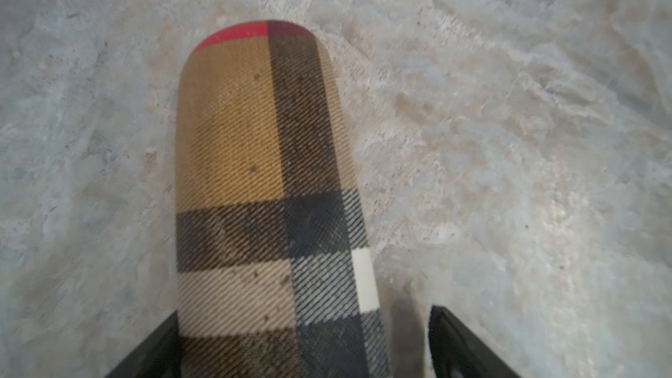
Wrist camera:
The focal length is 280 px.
Compute the depth of the plaid case at 278,306 in camera coordinates. -> 7.6 cm
Would the jaws have to travel up or down in the wrist-cam image to be aimed directly at the plaid case at 278,306? -> Up
how far left or right do the fingers have to go to be in line with the plaid case at 278,306 -> Left by 0.9 cm
